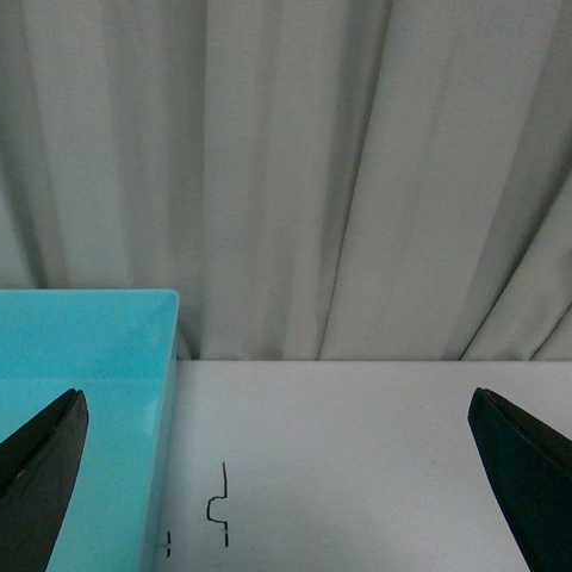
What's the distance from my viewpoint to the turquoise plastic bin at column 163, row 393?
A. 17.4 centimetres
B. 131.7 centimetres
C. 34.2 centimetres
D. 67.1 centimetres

C.

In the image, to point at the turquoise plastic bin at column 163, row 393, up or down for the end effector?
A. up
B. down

B.

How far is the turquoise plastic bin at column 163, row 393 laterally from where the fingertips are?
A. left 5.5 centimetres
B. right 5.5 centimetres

A.

